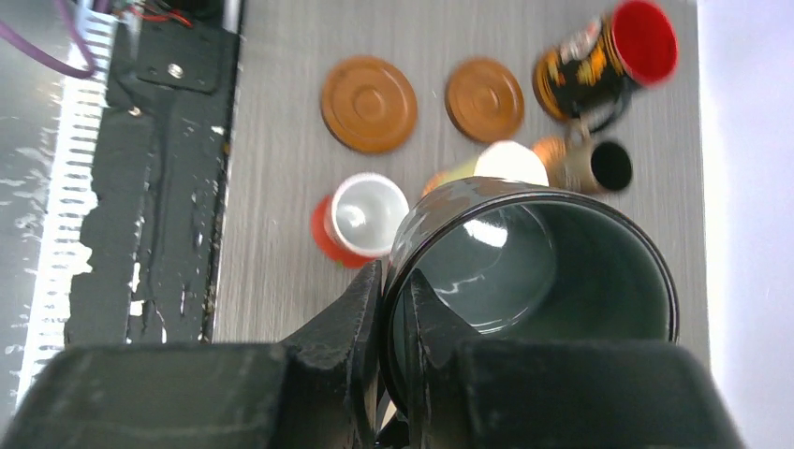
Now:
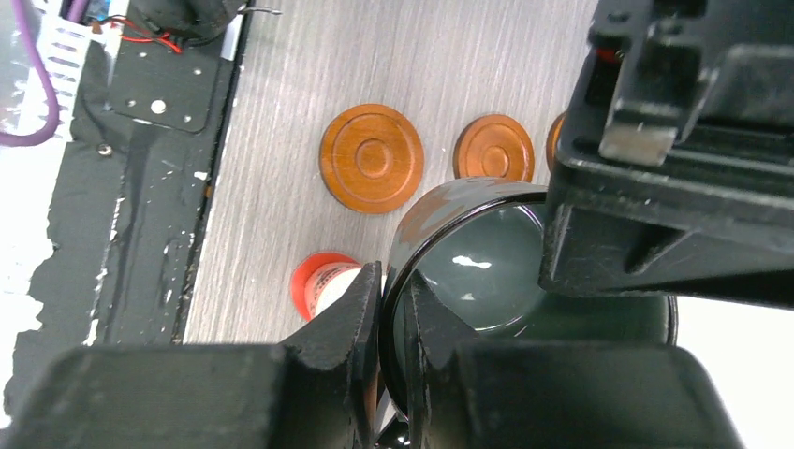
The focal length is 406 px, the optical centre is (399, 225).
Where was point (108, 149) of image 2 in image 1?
[137, 110]
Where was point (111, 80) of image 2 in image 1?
[136, 54]
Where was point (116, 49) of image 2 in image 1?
[138, 28]
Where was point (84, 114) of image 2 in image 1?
[116, 84]
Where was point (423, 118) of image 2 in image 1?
[411, 64]
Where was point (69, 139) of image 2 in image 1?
[105, 105]
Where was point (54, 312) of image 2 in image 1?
[102, 257]
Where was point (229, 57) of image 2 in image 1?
[232, 29]
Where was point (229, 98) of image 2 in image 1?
[236, 64]
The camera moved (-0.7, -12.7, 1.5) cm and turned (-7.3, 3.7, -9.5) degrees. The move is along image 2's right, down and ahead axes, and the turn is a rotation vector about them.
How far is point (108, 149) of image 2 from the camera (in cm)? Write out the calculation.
Match in image 1: (137, 110)
Lens distortion: small
With the camera's turn undone = (137, 110) rotated by (7.3, -3.7, 9.5) degrees = (112, -4)
Shift in y = -4 − 149 = -153 px
Pixels from centre = -4 − 225 = -229 px
Depth = (focal length × move down − pixels from centre × move ahead) / shift = (406 × (-12.7) − (-229) × 1.5) / (-153) = (-5156.2 − (-343.5)) / (-153) = -4812.7 / (-153) = 31.5 cm
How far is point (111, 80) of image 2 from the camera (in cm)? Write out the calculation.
Match in image 1: (136, 54)
Lens distortion: small
With the camera's turn undone = (136, 54) rotated by (7.3, -3.7, 9.5) degrees = (116, -70)
Shift in y = -70 − 80 = -150 px
Pixels from centre = -70 − 225 = -295 px
Depth = (focal length × move down − pixels from centre × move ahead) / shift = (406 × (-12.7) − (-295) × 1.5) / (-150) = (-5156.2 − (-442.5)) / (-150) = -4713.7 / (-150) = 31.4 cm
